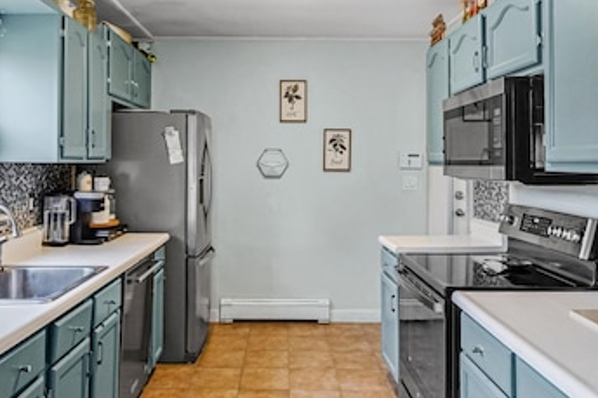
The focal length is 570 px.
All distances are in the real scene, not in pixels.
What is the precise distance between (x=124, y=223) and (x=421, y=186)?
7.84 feet

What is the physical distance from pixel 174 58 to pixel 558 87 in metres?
3.34

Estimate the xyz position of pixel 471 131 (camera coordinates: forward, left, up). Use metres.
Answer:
(2.50, -0.76, 0.30)

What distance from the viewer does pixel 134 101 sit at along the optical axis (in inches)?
159

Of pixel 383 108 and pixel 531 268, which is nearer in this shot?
pixel 531 268

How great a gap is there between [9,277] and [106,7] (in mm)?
2049

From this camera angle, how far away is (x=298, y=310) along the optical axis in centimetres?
471

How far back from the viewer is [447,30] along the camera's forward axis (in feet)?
11.2

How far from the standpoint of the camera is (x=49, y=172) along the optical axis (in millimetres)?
3517

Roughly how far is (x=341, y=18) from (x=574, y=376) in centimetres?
317

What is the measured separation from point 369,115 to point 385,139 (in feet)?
0.79

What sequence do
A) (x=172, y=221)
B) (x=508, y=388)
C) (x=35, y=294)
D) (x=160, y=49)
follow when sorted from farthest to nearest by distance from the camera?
(x=160, y=49)
(x=172, y=221)
(x=35, y=294)
(x=508, y=388)

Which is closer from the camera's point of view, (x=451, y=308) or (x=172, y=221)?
(x=451, y=308)

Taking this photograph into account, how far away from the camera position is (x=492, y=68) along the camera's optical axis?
248 cm

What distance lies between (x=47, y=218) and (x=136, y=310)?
2.50ft

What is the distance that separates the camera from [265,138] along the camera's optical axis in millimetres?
4632

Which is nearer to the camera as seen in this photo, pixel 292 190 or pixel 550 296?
pixel 550 296

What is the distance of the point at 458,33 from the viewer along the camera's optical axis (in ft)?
9.63

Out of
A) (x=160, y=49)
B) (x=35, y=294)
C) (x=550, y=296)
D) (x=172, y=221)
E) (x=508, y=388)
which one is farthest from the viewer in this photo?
(x=160, y=49)

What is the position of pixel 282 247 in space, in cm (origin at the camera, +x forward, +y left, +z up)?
(470, 14, -39)

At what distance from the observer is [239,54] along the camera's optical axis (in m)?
4.57

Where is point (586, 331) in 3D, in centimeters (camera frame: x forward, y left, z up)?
(168, -82, -37)

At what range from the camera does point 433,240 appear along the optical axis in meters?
3.44
